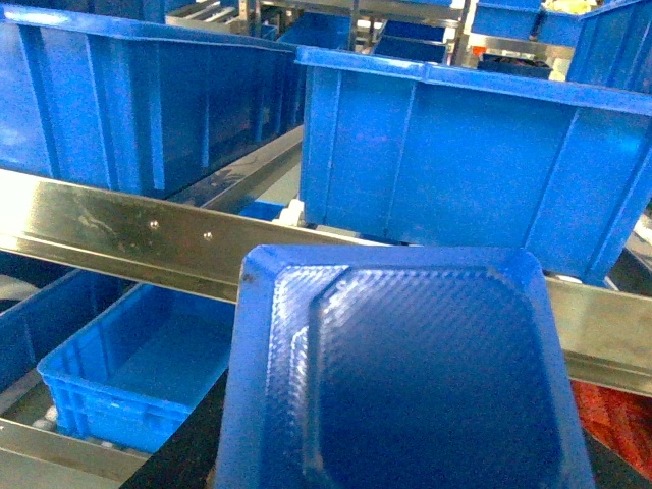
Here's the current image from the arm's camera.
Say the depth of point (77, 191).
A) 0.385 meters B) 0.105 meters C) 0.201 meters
A) 0.385 meters
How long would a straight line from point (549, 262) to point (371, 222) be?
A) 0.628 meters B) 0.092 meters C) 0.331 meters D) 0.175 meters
D) 0.175 meters
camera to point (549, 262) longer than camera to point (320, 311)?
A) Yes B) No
A) Yes
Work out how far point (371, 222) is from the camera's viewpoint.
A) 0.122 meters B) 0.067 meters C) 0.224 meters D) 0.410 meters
D) 0.410 meters
